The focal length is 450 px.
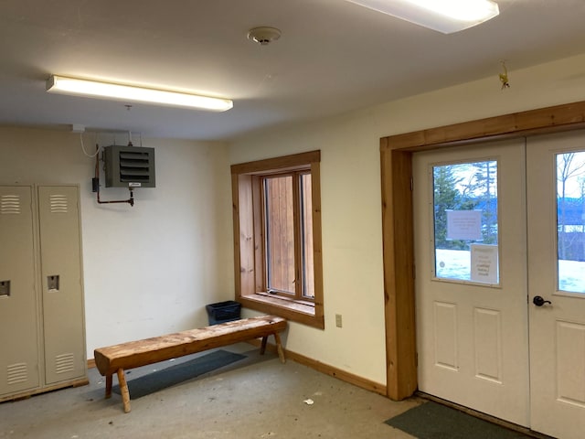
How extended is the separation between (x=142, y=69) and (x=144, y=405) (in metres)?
2.52

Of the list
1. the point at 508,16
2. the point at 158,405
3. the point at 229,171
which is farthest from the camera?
the point at 229,171

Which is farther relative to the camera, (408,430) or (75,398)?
(75,398)

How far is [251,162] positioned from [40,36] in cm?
295

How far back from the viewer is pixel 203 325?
518cm

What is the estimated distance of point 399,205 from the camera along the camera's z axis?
3441 mm

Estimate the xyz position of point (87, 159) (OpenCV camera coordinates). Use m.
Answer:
(-2.00, -0.58, 4.40)

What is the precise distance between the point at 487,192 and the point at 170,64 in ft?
7.19

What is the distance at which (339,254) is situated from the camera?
394cm

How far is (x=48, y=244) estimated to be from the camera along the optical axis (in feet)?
12.6

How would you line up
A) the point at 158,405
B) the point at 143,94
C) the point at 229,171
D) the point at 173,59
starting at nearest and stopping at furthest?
the point at 173,59, the point at 143,94, the point at 158,405, the point at 229,171

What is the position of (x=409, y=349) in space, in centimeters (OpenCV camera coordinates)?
(92, 102, 353)

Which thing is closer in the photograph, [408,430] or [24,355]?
[408,430]

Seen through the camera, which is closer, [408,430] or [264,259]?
[408,430]

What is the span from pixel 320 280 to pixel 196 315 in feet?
5.78

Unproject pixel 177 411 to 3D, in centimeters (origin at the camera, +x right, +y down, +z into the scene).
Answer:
(-86, 144, 341)

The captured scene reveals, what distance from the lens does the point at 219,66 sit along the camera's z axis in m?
2.49

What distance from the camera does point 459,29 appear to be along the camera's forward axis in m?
1.92

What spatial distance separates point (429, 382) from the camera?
3.50 meters

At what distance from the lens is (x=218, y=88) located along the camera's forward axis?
293 cm

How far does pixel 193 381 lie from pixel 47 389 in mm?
1215

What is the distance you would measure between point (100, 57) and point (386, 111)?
6.77 ft

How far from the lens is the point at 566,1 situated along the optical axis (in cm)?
179
